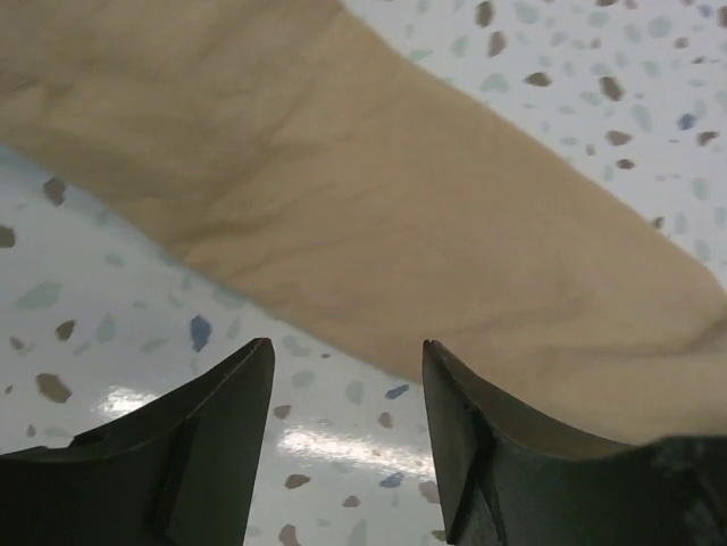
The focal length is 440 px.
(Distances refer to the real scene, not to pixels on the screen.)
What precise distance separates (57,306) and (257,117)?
0.163 meters

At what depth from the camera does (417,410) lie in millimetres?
293

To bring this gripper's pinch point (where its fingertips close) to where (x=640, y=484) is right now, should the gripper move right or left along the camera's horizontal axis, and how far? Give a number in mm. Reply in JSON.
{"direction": "right", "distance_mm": 32}

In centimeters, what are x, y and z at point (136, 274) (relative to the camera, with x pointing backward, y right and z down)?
(-26.2, -13.9, -0.1)

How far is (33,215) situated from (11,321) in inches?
2.41

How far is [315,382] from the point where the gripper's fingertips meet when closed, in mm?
141

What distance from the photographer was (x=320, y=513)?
0.910ft

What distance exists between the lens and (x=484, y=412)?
0.284 feet

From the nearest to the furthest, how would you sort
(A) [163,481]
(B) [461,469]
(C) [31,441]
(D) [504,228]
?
(A) [163,481], (B) [461,469], (C) [31,441], (D) [504,228]

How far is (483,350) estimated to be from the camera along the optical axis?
304 mm

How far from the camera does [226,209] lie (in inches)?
10.77

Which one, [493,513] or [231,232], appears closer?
[493,513]

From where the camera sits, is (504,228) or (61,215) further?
(504,228)

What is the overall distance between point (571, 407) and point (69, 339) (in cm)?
32.8

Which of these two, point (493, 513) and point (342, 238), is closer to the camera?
point (493, 513)

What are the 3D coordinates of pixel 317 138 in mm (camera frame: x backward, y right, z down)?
(-287, -35, -90)

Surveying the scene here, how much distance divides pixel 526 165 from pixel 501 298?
9.7cm

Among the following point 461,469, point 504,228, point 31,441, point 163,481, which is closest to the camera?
point 163,481

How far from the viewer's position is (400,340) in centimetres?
29.2

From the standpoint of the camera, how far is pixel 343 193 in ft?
0.947

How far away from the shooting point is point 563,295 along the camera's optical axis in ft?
1.044

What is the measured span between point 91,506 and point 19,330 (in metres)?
0.258

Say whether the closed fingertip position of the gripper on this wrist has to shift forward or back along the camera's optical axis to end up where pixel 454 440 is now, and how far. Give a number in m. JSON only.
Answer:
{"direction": "back", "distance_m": 0.052}

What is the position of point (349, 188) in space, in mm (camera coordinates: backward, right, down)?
(-289, -14, -58)

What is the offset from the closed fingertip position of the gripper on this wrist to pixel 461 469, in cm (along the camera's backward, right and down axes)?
(5.9, 2.7, 1.5)

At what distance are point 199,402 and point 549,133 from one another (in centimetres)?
31.3

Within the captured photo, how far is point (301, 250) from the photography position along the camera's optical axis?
282 millimetres
